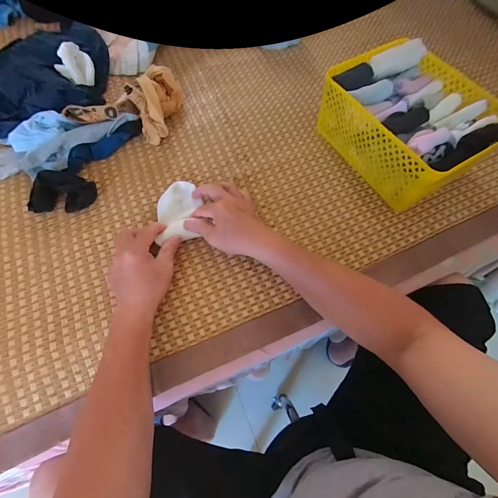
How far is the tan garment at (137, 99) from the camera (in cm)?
54.3
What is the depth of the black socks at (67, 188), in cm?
46.8
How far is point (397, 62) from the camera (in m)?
0.469
